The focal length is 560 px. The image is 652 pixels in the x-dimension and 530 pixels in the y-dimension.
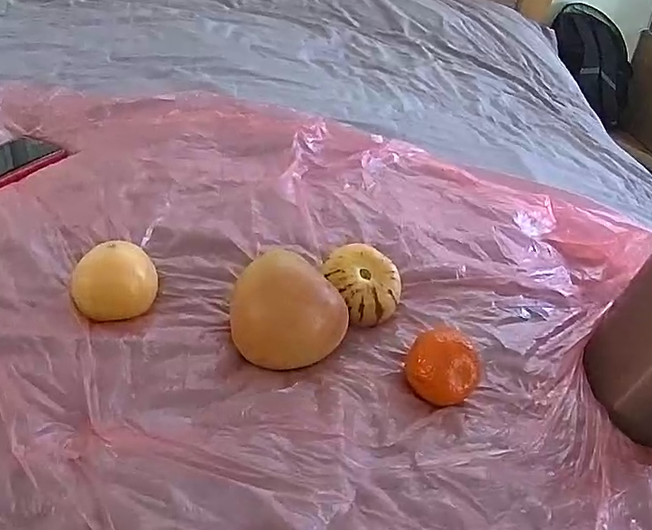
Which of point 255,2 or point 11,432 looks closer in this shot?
point 11,432

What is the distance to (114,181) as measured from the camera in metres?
0.415

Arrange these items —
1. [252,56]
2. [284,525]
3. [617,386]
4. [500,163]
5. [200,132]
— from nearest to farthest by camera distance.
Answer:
[284,525]
[617,386]
[200,132]
[500,163]
[252,56]

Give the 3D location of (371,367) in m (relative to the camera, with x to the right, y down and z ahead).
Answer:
(0.027, 0.061, 0.329)

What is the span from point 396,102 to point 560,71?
0.968 m

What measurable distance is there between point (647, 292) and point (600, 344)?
0.210ft

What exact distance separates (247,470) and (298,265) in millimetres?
123

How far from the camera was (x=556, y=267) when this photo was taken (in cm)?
47.1

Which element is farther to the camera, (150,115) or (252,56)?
(252,56)

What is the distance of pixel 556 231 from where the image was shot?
20.29 inches

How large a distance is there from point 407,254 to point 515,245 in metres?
0.116

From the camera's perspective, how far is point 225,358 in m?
0.306

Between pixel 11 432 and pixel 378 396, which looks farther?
pixel 378 396

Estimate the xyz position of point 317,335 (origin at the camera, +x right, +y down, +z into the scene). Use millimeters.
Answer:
(-4, 39, 305)

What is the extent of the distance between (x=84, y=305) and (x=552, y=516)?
28.9 centimetres

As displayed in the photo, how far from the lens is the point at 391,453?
0.886 ft

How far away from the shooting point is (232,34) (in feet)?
3.005

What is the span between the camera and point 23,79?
602 millimetres

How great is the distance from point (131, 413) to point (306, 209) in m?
0.222

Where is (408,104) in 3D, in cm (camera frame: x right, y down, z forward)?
(12.1, -23.4, 77.5)

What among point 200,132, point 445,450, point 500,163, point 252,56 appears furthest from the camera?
point 252,56

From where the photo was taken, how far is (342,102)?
2.271 ft

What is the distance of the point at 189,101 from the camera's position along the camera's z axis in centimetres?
54.4
